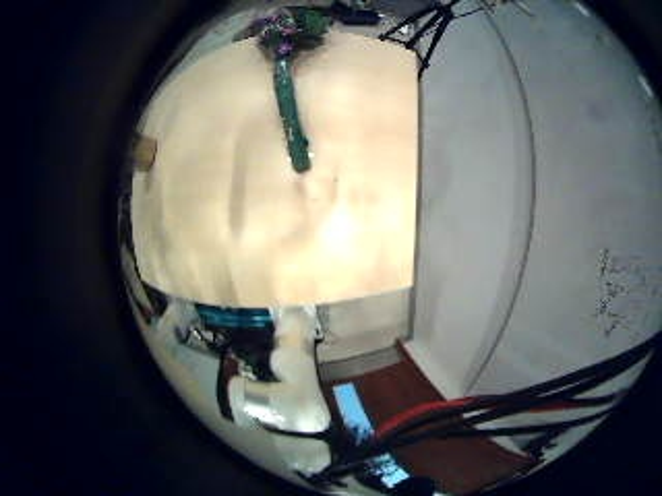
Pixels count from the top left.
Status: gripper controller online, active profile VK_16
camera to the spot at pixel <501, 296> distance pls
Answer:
Approximately 62.3 cm.
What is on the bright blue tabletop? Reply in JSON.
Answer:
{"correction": "The tabletop is light tan, not bright blue", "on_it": "a long green object with purple and green bits at one end"}
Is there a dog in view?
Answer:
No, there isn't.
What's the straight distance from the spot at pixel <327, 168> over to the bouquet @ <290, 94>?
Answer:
It's about 18.0 cm.
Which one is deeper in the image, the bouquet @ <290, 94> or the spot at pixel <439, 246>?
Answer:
Farther: the spot at pixel <439, 246>
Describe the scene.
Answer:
A fisheye view shows a light tan tabletop with a long green object on it, purple and green at one end. A pale robot arm is below the table, and black and red cables run across the lower right. A grey surface fills the right side, and black legs like a tripod's stand at the top.
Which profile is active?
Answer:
VK_16
